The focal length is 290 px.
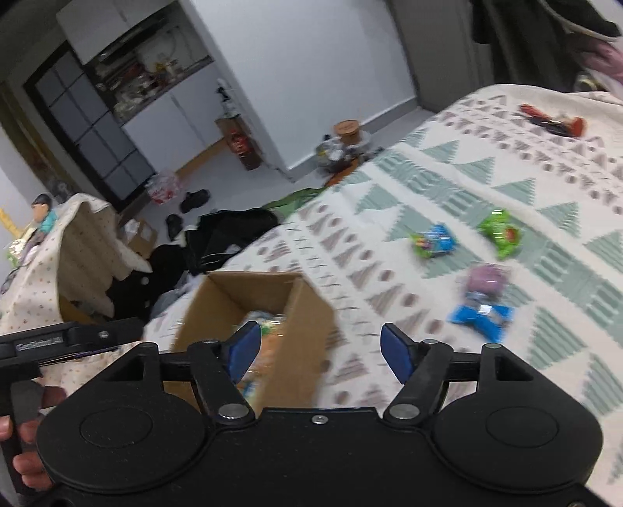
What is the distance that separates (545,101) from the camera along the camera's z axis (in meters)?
0.41

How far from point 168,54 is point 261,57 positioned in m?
1.77

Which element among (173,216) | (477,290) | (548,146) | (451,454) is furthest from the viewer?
(173,216)

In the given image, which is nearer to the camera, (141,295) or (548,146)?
(548,146)

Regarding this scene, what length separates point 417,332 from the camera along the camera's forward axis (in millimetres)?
291

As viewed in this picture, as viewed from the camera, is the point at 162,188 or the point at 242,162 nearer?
the point at 242,162

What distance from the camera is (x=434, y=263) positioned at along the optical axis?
0.34m

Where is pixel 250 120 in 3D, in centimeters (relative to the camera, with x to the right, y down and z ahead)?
(-36.0, -70.3, 136.0)

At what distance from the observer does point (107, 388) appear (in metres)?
0.05

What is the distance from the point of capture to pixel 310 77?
1.21 metres

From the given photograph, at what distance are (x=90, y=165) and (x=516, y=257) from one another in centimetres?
329.5

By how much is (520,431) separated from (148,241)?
6.353 ft

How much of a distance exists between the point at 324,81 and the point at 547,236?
1302 millimetres

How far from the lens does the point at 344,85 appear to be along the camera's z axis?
1.30 m

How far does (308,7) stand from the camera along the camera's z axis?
3.202 ft

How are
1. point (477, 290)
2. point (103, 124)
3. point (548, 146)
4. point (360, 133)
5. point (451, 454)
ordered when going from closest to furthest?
point (451, 454)
point (477, 290)
point (548, 146)
point (360, 133)
point (103, 124)

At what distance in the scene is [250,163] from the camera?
1735 mm

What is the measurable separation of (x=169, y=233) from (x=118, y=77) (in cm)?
177.4

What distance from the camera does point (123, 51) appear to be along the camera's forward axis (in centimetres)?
162.5

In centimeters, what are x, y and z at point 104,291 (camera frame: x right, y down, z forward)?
(-83.0, 13.6, 89.2)

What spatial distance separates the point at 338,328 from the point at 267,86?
1208 millimetres

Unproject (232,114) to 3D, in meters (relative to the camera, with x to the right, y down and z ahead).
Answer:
(-0.492, -0.797, 1.448)

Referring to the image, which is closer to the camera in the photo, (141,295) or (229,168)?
(141,295)
